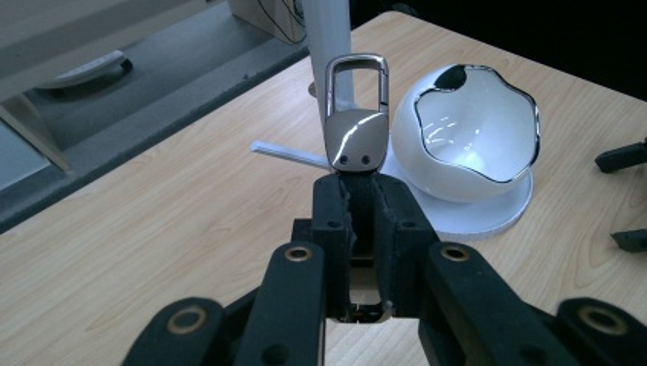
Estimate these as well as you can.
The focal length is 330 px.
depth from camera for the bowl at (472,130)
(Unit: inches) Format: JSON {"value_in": 14.3}
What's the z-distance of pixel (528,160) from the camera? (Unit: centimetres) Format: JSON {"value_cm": 29.1}
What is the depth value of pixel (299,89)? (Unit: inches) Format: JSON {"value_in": 19.6}
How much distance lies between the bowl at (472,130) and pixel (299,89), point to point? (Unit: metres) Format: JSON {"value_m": 0.255}
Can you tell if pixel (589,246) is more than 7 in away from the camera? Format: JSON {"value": true}
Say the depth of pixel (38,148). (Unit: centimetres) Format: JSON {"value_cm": 118.6}
